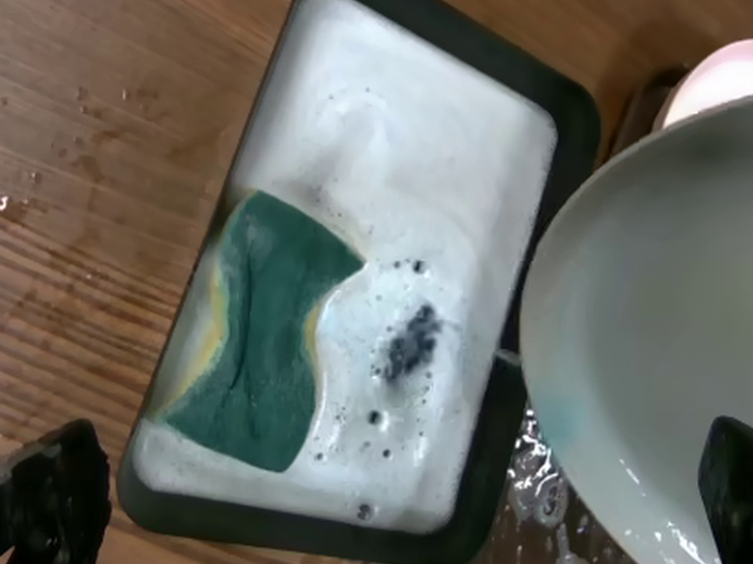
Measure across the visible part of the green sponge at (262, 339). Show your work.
Physical size ≈ 11.1 cm
Edge pixels: (222, 452), (308, 216)
Size in the image = √((308 − 222)² + (452 − 216)²) = 251 px
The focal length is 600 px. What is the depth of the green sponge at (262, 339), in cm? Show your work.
Depth = focal length × physical size ÷ size in the image = 600 × 11.1 ÷ 251 = 26.5 cm
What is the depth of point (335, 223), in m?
0.307
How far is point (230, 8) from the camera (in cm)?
29.1
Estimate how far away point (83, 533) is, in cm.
8.9
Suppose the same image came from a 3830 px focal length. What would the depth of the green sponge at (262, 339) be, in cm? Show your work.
Depth = focal length × physical size ÷ size in the image = 3830 × 11.1 ÷ 251 = 169.4 cm
